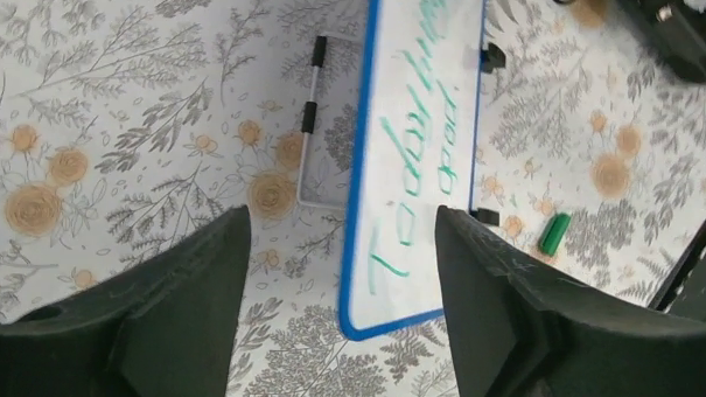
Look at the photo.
- Compute the lateral displacement of the whiteboard at pixel (419, 86) from the center of the fingertips. A rough figure will do.
- 2 inches right
- How far forward is the whiteboard at pixel (419, 86), measured from the fingertips along where the gripper points? A rough figure will do.
- 6 inches
